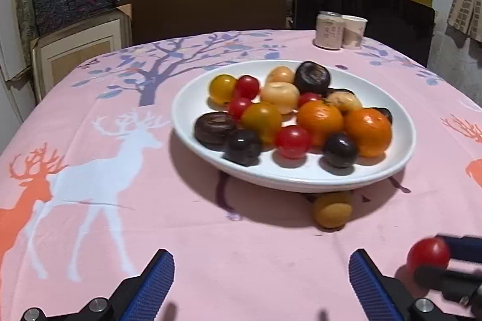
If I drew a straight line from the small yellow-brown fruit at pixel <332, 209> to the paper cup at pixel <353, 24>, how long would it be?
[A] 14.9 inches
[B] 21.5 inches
[B]
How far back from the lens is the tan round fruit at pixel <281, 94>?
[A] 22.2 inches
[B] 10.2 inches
[B]
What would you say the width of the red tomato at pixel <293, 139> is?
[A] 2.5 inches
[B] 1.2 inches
[B]
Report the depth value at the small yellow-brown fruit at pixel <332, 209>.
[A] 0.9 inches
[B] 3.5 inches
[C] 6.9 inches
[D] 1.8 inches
[C]
